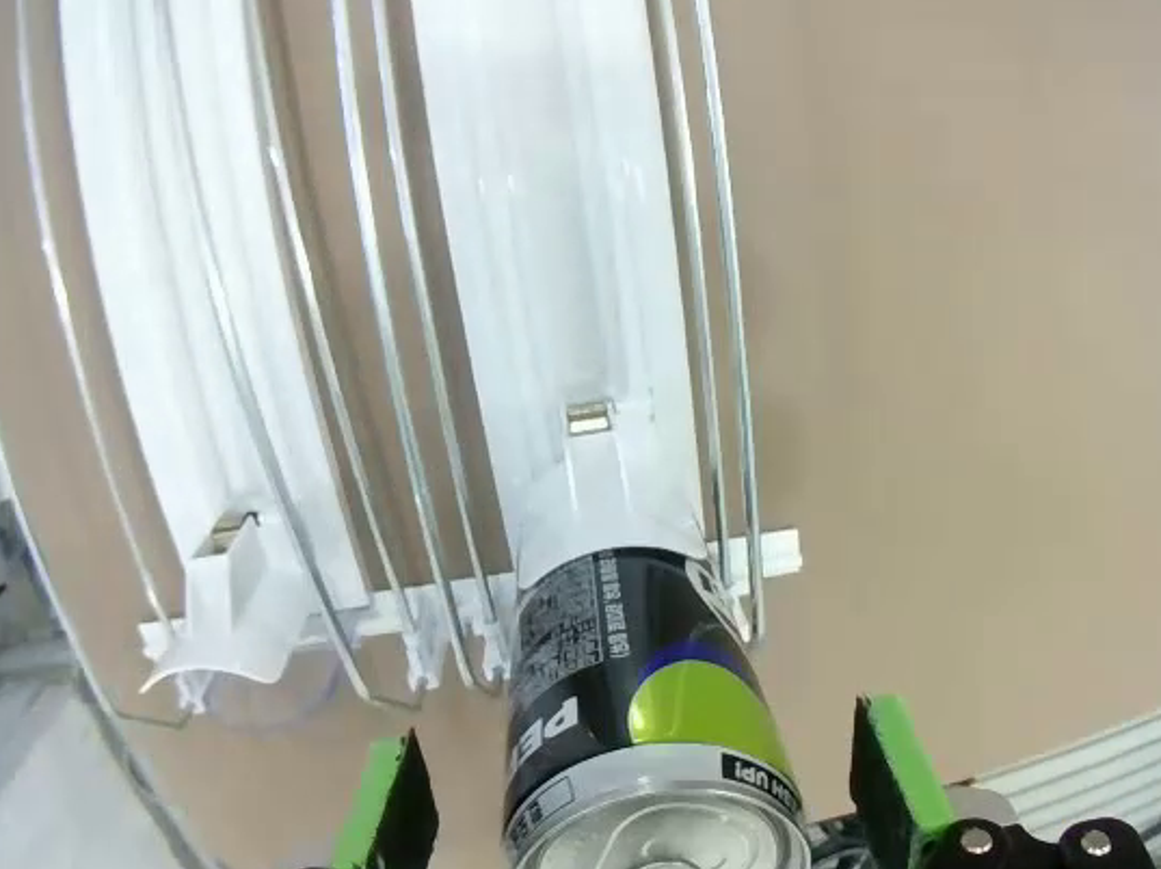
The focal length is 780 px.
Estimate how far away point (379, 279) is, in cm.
21.8
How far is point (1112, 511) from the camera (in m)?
0.279
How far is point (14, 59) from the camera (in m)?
0.170
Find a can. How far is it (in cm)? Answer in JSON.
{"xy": [654, 839], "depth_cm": 11.2}
